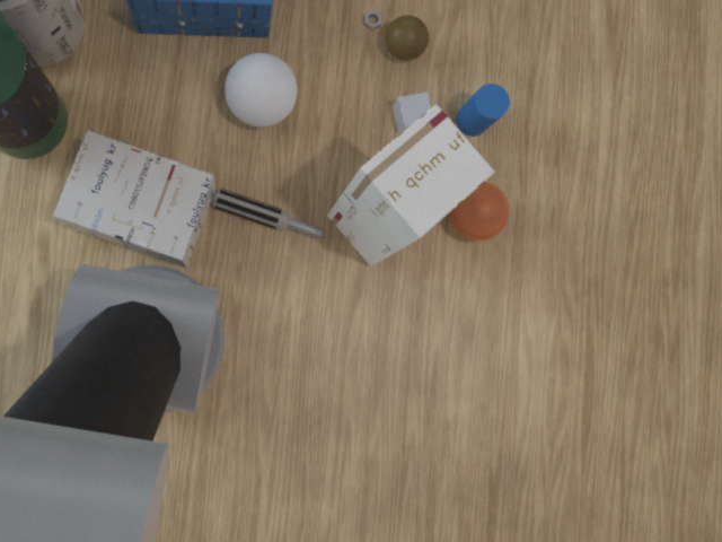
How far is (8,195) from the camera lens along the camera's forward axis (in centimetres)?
71.5

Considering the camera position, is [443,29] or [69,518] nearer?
[69,518]

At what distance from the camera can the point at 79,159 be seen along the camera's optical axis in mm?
667

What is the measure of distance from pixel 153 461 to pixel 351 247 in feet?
1.510

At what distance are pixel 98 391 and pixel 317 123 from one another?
42.5cm

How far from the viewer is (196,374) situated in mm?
584

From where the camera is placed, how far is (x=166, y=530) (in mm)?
709

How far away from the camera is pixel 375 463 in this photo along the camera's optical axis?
2.444 ft

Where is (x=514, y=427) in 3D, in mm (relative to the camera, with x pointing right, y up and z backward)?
(149, -151, -769)

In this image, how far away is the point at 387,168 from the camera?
1.838ft

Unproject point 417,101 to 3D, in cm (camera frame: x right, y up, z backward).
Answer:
(5.4, 16.2, -75.4)

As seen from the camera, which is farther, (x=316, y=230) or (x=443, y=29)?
(x=443, y=29)

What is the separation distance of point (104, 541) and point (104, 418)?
0.107 metres

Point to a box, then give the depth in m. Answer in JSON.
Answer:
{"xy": [135, 199], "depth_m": 0.671}

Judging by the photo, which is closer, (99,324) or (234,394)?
(99,324)

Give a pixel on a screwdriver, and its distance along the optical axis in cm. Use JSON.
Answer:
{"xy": [261, 212], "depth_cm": 73.1}

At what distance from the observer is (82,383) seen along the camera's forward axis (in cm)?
41.2

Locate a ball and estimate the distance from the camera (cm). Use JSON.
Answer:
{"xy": [261, 89], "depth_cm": 69.5}

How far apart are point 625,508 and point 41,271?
60.1cm

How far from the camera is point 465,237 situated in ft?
2.466
